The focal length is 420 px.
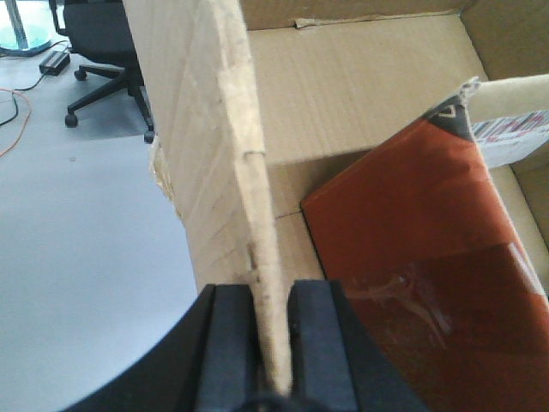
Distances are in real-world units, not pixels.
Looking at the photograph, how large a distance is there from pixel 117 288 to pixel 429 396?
0.984 m

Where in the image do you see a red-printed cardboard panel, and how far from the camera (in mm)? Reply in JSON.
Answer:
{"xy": [413, 232], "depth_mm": 236}

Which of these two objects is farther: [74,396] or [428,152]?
[74,396]

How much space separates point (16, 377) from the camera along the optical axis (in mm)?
1010

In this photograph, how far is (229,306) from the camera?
0.318 ft

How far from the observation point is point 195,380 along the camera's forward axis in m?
0.074

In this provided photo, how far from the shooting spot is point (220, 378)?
77mm

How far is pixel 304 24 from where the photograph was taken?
353 mm

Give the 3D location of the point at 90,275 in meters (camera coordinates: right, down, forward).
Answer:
(-0.452, 0.229, 1.105)

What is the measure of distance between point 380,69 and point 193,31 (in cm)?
27.7

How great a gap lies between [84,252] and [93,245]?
0.093 ft

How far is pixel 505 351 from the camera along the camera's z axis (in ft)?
0.672

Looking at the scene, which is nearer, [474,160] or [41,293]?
[474,160]

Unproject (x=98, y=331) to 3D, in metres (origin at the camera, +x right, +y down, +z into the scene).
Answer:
(-0.415, 0.360, 1.060)

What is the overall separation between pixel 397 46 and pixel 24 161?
46.22 inches

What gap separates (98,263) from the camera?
44.14 inches

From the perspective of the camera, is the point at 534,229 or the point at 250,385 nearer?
the point at 250,385

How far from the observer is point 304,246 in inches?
11.71
